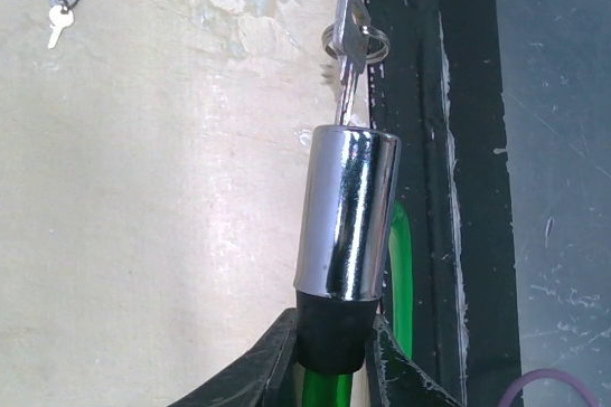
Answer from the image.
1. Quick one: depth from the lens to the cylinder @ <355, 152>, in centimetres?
about 11 centimetres
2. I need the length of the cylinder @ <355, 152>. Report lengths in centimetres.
about 4 centimetres
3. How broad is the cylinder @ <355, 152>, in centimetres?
about 2 centimetres
